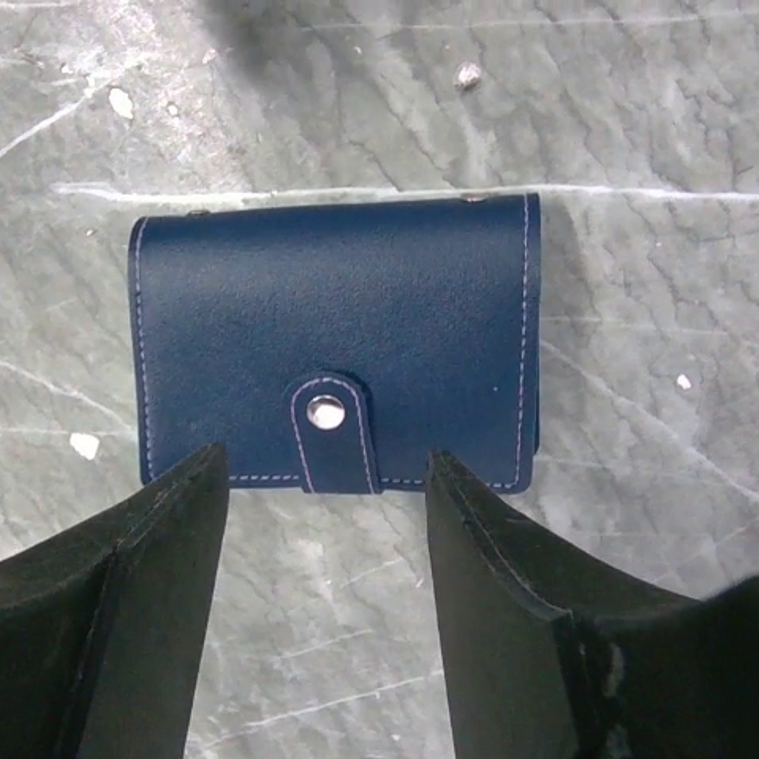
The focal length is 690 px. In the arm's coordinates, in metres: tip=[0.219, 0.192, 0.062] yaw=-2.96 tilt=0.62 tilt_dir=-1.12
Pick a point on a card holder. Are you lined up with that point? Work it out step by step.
Card holder: at (334, 320)
Going straight down, the gripper lands at: (345, 423)
Error right in the image ≈ -0.005 m
Error up in the image ≈ 0.025 m
Image right, in the arm's axes = (cos(yaw), sin(yaw)) = (cos(-2.96), sin(-2.96)) = (-0.984, -0.181)
Image up, in the arm's axes = (-sin(yaw), cos(yaw)) = (0.181, -0.984)
Move = error right × image right + error up × image up = -0.005 × (-0.984, -0.181) + 0.025 × (0.181, -0.984) = (0.009, -0.024) m
Goal = tip + move = (0.219, 0.192) + (0.009, -0.024) = (0.228, 0.168) m
Distance to move = √(0.009² + (-0.024)²) = 0.026 m
Lined up (within 0.02 m)? 0.026 ≥ 0.02, so no
